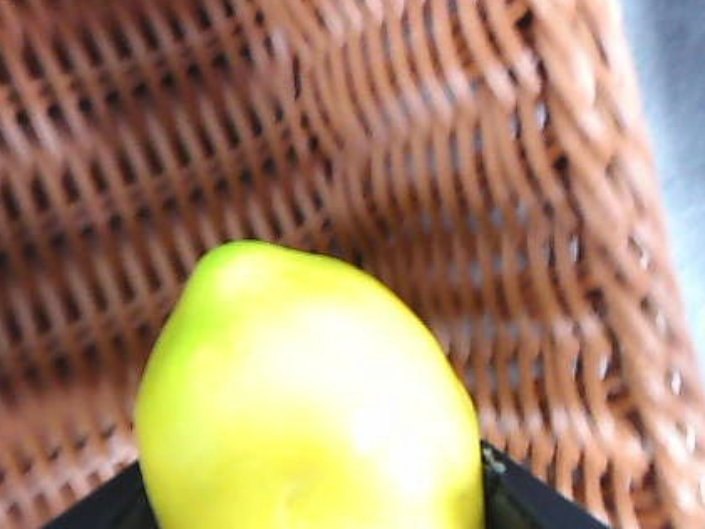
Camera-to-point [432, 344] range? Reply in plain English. It's 11.7 cm away.
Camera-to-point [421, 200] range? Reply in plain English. It's 14.5 cm away.
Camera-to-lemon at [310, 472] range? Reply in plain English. It's 9.9 cm away.
